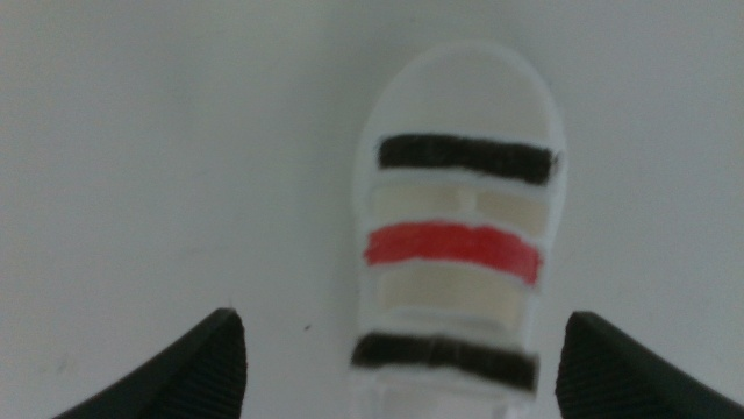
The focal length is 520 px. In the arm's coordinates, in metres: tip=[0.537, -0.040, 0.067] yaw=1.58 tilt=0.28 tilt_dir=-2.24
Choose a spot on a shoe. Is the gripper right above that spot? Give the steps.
Shoe: at (457, 243)
Spot straight below the gripper: (401, 348)
Gap right in the image ≈ 0.011 m
Gap up in the image ≈ 0.023 m
Image right, in the arm's axes = (cos(yaw), sin(yaw)) = (cos(1.58), sin(1.58)) = (-0.009, 1.000)
Image up, in the arm's axes = (-sin(yaw), cos(yaw)) = (-1.000, -0.009)
Move = gap right · image right + gap up · image up = 0.011 · (-0.009, 1.000) + 0.023 · (-1.000, -0.009) = (-0.023, 0.011) m
New position = tip + move = (0.537, -0.040) + (-0.023, 0.011) = (0.514, -0.029) m
Distance to move = √((-0.023)² + 0.011²) = 0.025 m
Lined up (within 0.02 m)? 0.025 ≥ 0.02, so no
